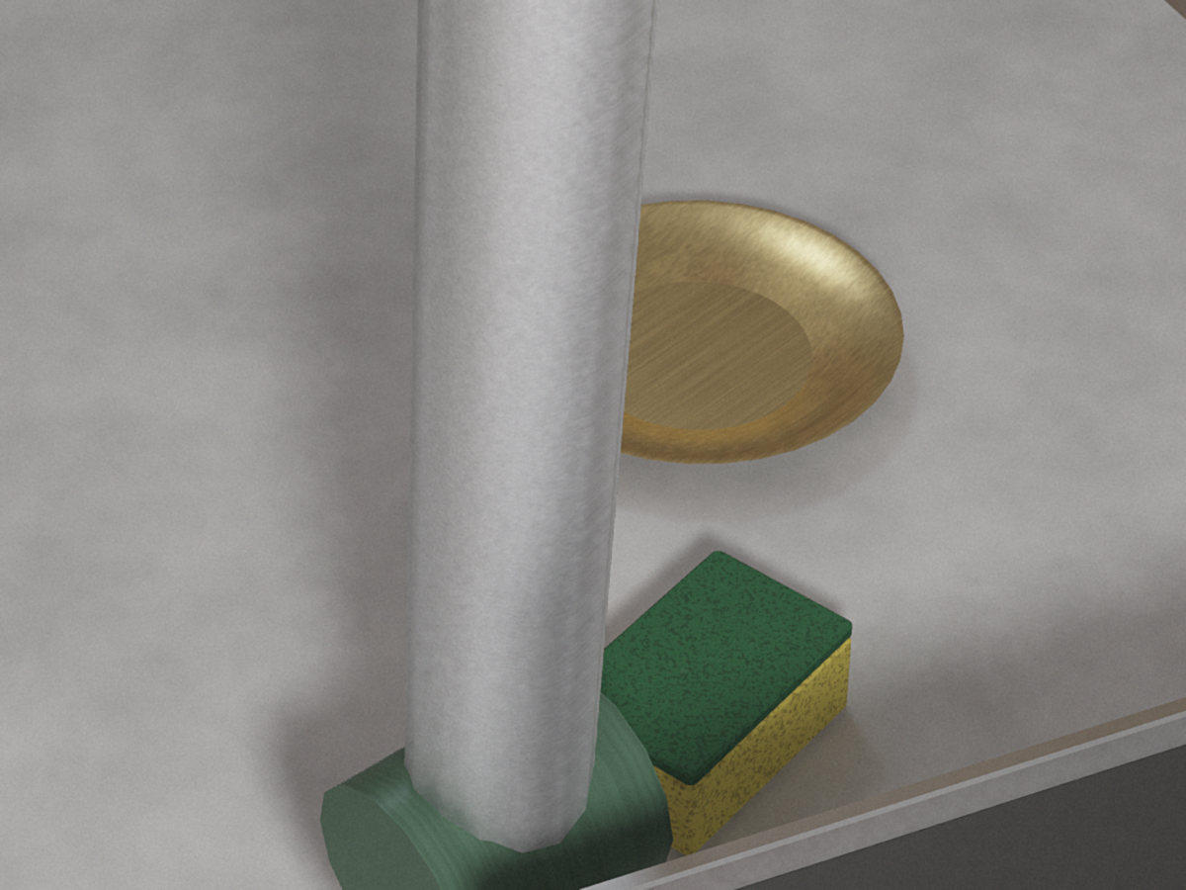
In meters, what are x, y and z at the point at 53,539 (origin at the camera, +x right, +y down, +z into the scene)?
(-0.196, 0.034, 1.189)

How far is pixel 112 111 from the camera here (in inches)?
54.52

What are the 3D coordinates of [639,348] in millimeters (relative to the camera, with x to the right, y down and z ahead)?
(18, -37, 1263)

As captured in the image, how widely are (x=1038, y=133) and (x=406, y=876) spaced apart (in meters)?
0.587

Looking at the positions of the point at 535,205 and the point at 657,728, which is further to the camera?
the point at 657,728

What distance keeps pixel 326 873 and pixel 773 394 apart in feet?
0.922

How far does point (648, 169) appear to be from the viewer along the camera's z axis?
1.354 m

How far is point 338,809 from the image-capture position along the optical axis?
0.915m

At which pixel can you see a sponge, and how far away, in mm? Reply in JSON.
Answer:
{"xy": [725, 687], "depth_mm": 1077}

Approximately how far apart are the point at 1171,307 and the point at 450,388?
1.895ft

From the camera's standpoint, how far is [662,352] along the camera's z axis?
1261 millimetres

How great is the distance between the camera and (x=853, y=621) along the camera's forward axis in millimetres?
1158

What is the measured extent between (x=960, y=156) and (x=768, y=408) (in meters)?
0.185

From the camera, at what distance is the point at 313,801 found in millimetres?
1095

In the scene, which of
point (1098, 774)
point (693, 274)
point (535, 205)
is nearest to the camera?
point (535, 205)

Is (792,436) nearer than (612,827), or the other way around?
(612,827)

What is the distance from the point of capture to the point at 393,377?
1.256 meters

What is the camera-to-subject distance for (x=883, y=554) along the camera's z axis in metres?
1.183
